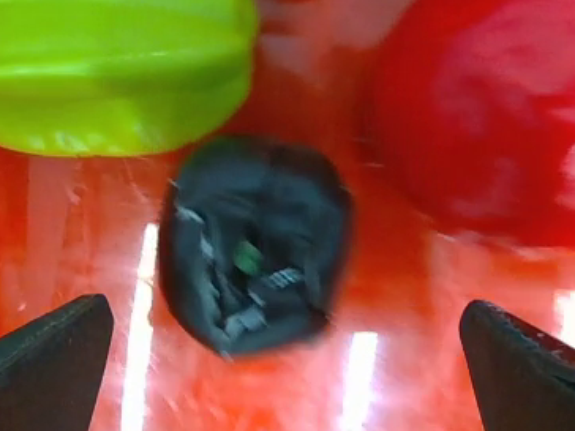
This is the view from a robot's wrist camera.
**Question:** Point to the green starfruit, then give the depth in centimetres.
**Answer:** (71, 33), 14.6 cm

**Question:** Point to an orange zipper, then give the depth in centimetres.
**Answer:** I can't see the orange zipper here.

